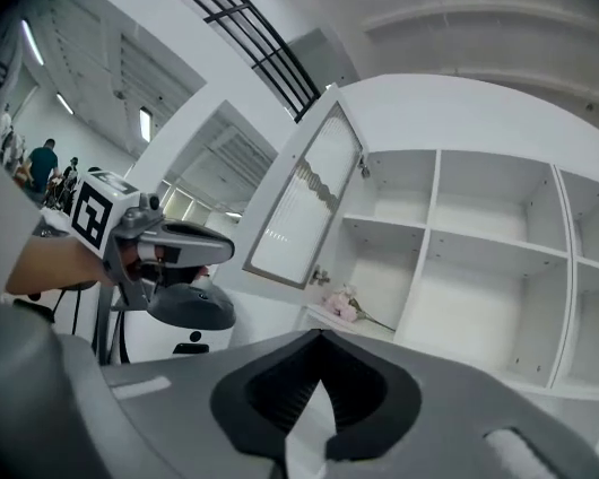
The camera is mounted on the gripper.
Query: Which one is closer up, the cabinet door or the spot at pixel <250, 129>?
Result: The cabinet door, by the look of it.
Query: In terms of depth, which comes first from the camera: the spot at pixel <220, 156> or the spot at pixel <378, 296>?
Result: Closer: the spot at pixel <378, 296>
